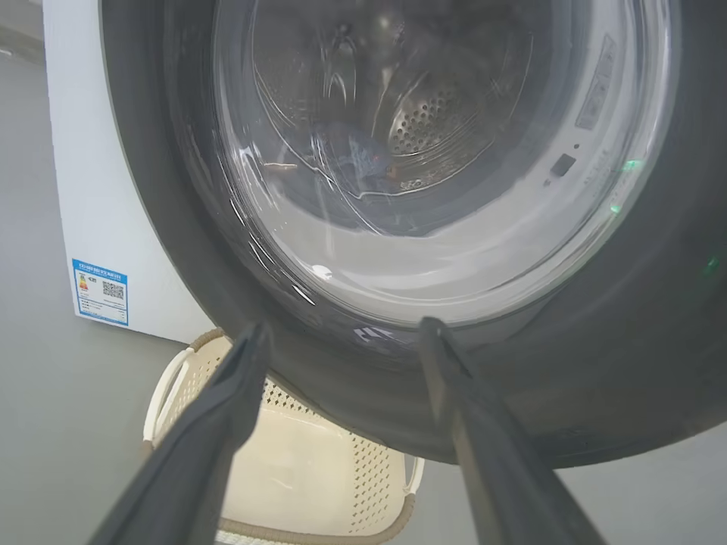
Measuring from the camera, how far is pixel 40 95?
0.765 m

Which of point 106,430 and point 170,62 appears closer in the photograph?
point 170,62

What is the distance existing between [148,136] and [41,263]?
406mm

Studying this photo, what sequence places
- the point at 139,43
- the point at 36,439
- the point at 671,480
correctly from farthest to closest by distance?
1. the point at 671,480
2. the point at 36,439
3. the point at 139,43

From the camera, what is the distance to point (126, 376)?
18.99 inches

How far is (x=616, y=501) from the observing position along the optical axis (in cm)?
67.1

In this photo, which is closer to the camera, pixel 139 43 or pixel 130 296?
pixel 139 43

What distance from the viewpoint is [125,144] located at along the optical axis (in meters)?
0.305

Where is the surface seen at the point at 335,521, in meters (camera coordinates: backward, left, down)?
(-0.458, 0.033, 0.313)

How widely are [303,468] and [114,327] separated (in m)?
0.338

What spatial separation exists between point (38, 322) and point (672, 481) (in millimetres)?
1194

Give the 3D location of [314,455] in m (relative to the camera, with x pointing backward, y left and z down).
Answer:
(-0.518, 0.067, 0.259)

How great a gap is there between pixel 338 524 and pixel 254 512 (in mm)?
104

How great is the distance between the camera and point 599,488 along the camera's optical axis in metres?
0.677

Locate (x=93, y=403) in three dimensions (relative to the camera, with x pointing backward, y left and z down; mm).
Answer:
(-444, 335, 163)

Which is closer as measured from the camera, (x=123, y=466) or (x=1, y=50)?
(x=123, y=466)

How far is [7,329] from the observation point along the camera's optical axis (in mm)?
457

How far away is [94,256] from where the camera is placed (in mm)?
418

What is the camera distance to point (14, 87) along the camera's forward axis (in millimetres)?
758

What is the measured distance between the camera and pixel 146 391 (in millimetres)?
479

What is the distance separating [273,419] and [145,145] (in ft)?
1.306

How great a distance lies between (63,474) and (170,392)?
0.148 meters

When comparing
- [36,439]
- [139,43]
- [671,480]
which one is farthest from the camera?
[671,480]
